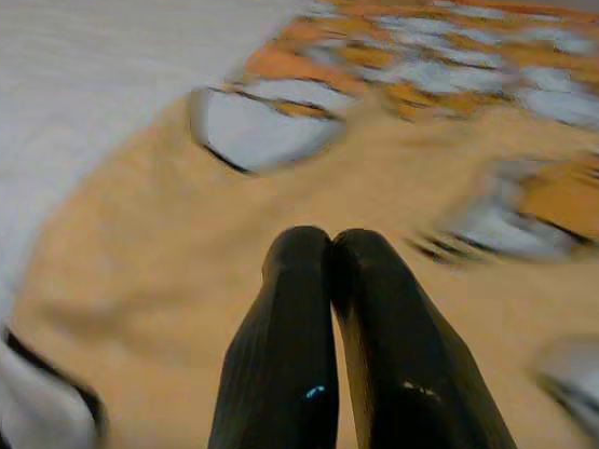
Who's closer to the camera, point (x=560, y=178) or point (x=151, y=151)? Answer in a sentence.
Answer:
For point (x=560, y=178) versus point (x=151, y=151), closer to the camera is point (x=151, y=151).
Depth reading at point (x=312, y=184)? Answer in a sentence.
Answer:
The depth at point (x=312, y=184) is 34.3 cm.
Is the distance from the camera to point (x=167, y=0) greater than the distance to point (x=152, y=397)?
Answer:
Yes
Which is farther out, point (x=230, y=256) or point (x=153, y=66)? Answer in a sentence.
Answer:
Measured from the camera, the farther of point (x=230, y=256) and point (x=153, y=66) is point (x=153, y=66).
